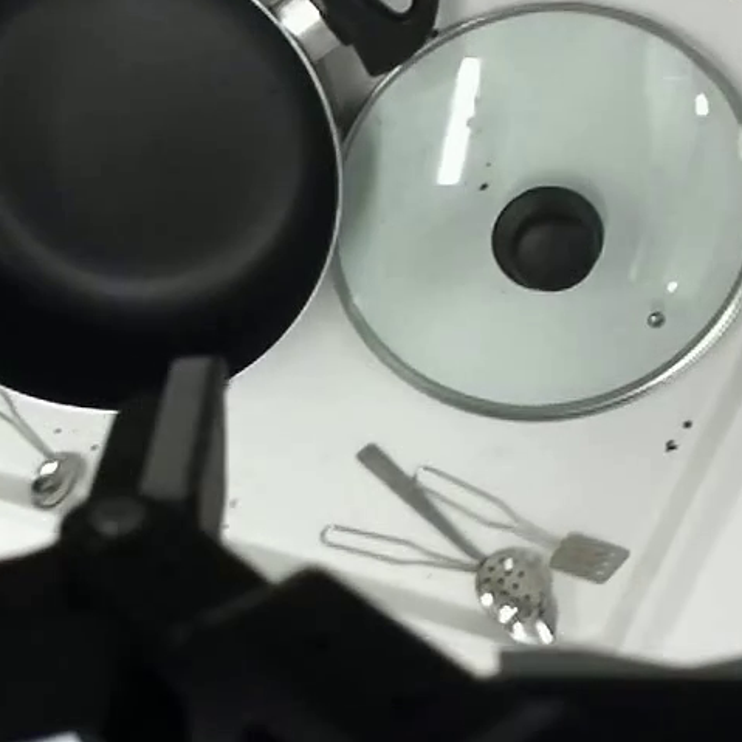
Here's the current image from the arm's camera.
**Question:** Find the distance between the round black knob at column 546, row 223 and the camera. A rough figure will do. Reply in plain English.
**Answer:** The round black knob at column 546, row 223 sits 62 cm from the camera.

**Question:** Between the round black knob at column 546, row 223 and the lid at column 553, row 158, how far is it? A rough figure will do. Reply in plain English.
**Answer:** A string stretched from the lid at column 553, row 158 to the round black knob at column 546, row 223 would measure 5 cm.

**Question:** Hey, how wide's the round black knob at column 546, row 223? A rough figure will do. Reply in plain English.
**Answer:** A grasp on the round black knob at column 546, row 223 requires a jaw opening of about 6 cm.

